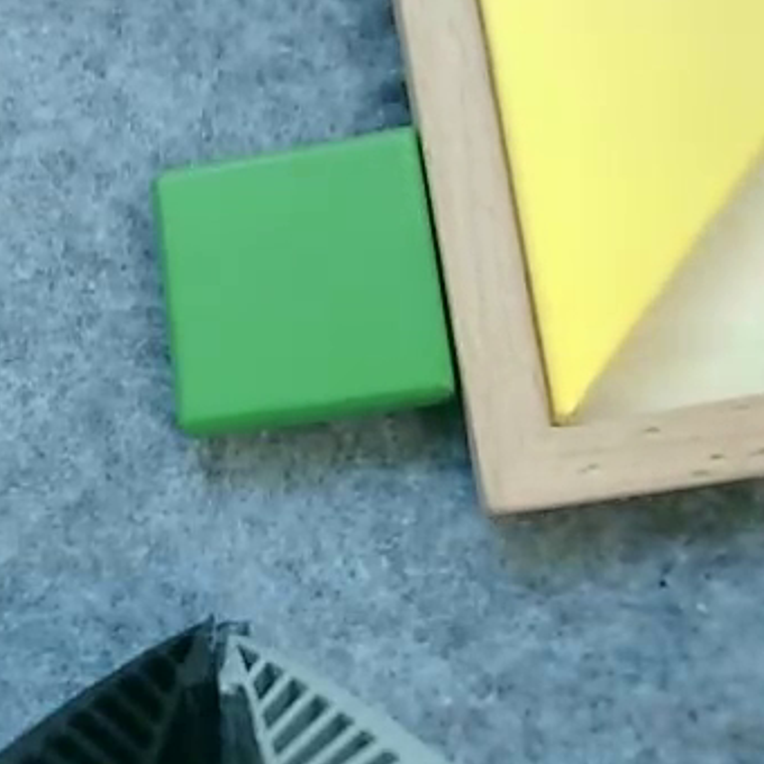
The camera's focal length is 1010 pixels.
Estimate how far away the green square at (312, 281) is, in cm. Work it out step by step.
Real size ≈ 3.3 cm
Endpoints: (165, 304), (433, 263)
Size in the image = sqrt((433 - 165)^2 + (304 - 263)^2) = 271 px
Distance = focal length * real size / size in the image = 1010 * 3.3 / 271 = 12.3 cm
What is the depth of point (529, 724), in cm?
12.5
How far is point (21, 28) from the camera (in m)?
0.141
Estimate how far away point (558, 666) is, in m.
0.125
